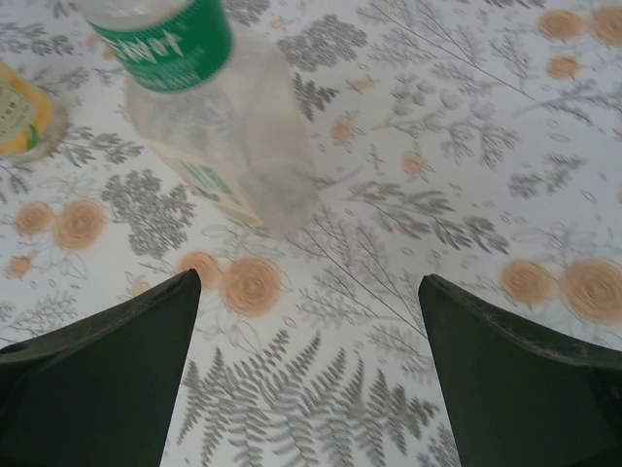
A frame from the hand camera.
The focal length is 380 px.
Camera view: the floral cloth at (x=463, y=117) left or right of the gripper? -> right
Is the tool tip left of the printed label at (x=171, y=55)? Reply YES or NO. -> NO
